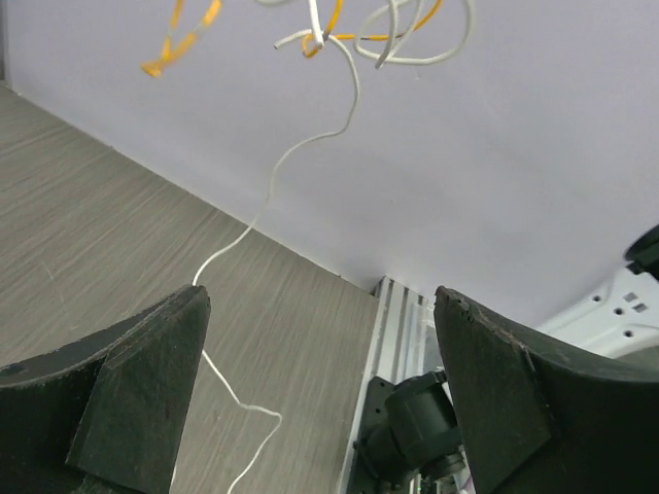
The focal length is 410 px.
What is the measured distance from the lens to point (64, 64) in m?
0.615

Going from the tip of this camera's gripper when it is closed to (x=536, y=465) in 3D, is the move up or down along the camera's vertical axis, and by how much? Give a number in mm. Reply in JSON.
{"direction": "down", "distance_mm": 25}

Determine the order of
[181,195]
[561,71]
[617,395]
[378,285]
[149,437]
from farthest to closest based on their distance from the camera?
[378,285], [181,195], [561,71], [149,437], [617,395]

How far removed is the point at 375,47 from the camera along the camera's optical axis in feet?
1.677

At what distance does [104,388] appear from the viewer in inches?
3.12

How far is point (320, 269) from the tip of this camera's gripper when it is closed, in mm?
503

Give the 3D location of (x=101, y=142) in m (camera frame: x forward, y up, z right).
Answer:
(0.623, 0.166, -0.356)

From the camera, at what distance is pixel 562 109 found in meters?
0.500

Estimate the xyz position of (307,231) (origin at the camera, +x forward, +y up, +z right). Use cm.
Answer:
(68.2, 3.0, -3.9)

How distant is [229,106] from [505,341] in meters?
0.582

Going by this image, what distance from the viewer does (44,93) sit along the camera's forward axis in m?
0.647

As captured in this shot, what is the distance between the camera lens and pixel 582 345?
328 mm

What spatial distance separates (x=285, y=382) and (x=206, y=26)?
47.6cm

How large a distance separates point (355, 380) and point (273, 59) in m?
0.443

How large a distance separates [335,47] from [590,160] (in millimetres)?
364

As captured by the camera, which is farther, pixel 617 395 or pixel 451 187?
pixel 451 187

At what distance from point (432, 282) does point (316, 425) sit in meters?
0.335

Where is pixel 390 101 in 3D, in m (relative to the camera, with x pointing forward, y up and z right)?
(0.542, 0.199, 0.081)

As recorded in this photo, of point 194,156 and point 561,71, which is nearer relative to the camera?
point 561,71

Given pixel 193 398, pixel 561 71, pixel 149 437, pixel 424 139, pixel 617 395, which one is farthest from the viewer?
pixel 424 139

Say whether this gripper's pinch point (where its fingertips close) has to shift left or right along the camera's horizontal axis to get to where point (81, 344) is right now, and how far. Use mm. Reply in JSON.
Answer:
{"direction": "left", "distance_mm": 54}

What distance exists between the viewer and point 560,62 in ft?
1.553

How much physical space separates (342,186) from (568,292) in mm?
399

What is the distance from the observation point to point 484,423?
0.341 ft

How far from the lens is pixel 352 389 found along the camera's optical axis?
515 millimetres

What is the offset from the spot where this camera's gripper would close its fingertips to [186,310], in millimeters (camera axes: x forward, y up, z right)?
(-24, -1, -41)

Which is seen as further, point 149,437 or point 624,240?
point 624,240
